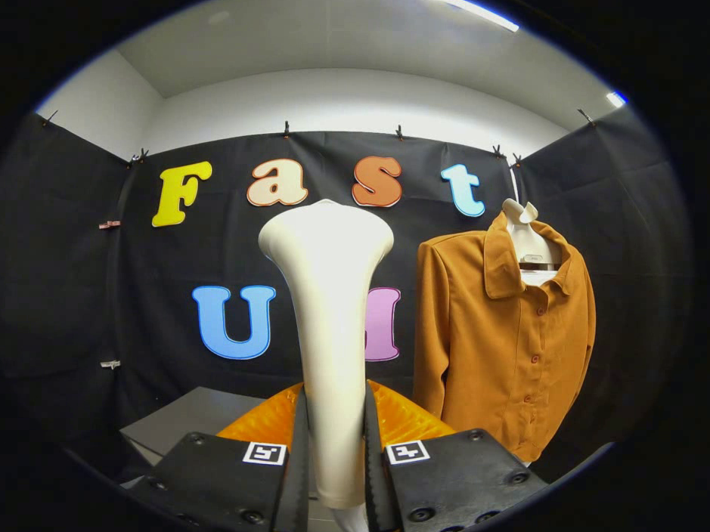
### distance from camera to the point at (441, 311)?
0.333 metres

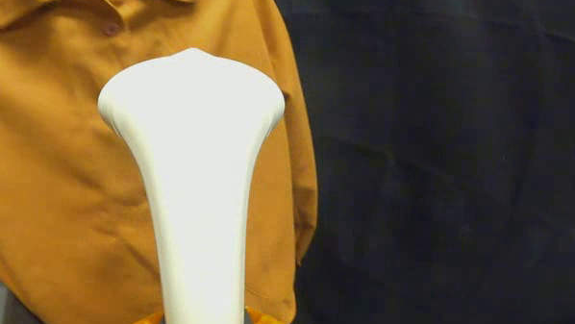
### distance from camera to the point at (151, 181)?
0.110 metres

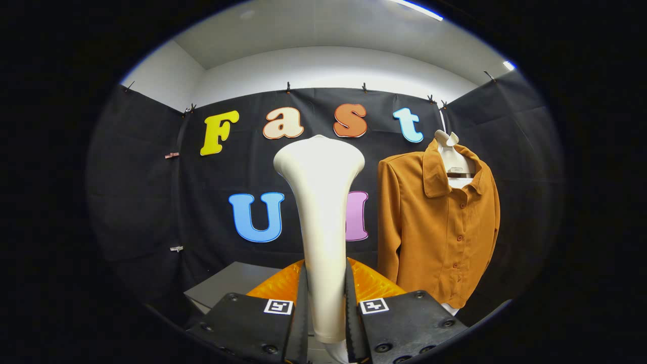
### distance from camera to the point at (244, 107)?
0.889 metres

